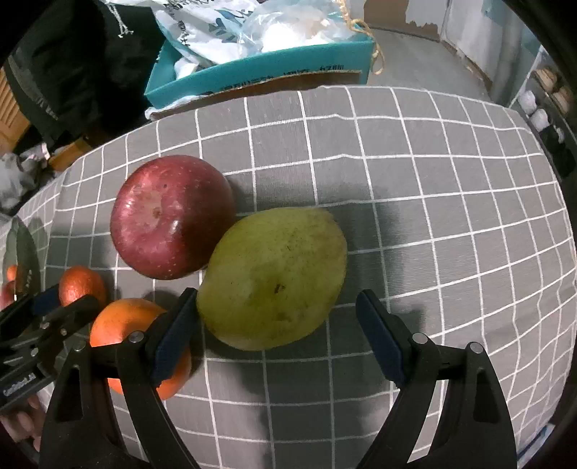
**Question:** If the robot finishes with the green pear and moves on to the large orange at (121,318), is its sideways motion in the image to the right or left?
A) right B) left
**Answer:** B

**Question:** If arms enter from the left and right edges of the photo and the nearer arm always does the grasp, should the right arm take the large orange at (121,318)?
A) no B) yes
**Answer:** A

